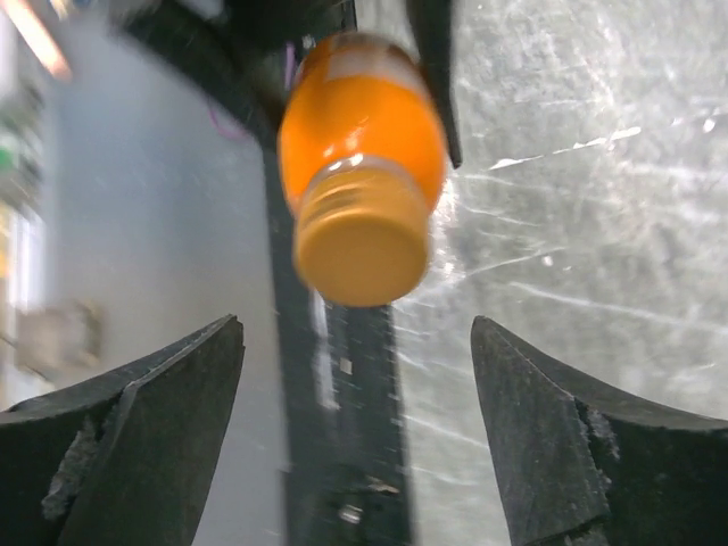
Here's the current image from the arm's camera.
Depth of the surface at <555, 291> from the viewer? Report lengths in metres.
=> About 0.338 m.
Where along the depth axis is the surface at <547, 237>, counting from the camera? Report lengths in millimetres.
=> About 345 mm.
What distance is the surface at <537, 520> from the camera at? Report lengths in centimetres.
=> About 8.8 cm.
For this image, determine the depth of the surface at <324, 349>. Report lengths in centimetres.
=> About 40.8 cm.
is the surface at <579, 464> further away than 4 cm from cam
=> Yep.
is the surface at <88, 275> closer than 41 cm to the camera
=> Nope.
